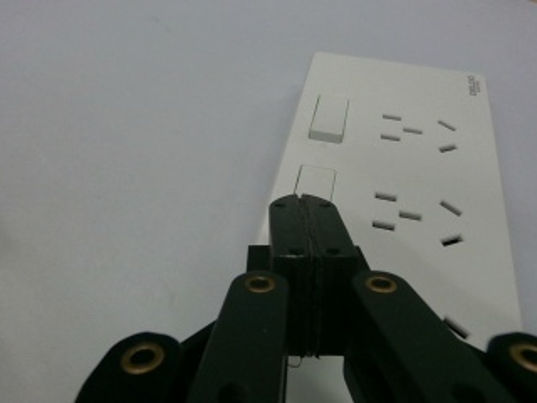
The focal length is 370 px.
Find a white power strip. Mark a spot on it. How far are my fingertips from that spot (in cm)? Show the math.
Where the fingertips would meet: at (296, 222), depth: about 11.2 cm
White power strip: at (390, 153), depth: about 14.7 cm
Ahead = object depth - fingertip depth = 14.7 - 11.2 = 3.5 cm
Right of the fingertips: about 4.0 cm
Down from the fingertips: about -2.6 cm
Distance = sqrt(ahead^2 + right^2 + down^2) = sqrt(3.5^2 + 4.0^2 + (-2.6)^2) = 5.9 cm
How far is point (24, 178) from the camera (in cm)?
17.2
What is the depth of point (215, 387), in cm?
4.8
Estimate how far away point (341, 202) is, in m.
0.133
